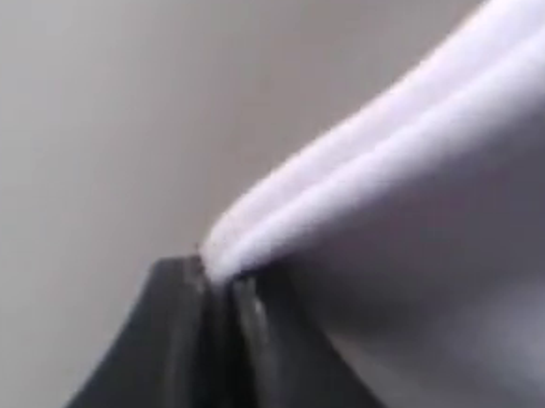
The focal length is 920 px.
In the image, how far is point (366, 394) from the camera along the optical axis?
0.286ft

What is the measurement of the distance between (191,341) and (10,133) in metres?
0.578

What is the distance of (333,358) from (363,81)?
0.624m

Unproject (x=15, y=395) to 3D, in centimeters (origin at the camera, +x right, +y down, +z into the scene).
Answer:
(-21.6, 16.0, 78.9)

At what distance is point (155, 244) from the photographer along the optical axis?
29.24 inches

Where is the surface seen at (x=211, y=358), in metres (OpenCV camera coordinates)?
(-0.007, 0.018, 0.108)

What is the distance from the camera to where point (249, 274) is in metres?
0.110

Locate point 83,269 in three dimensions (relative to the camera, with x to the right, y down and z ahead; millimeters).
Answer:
(-150, 52, 734)

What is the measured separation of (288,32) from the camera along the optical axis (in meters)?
0.659

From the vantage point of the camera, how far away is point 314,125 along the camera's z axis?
0.719m

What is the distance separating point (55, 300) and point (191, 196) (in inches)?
5.49

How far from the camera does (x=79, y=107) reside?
646mm

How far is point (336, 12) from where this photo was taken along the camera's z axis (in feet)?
2.169

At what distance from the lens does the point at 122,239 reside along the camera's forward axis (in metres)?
0.728

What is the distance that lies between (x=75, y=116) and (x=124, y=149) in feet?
0.159

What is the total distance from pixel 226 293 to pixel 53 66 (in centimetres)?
54.3

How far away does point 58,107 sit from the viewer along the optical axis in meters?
0.641
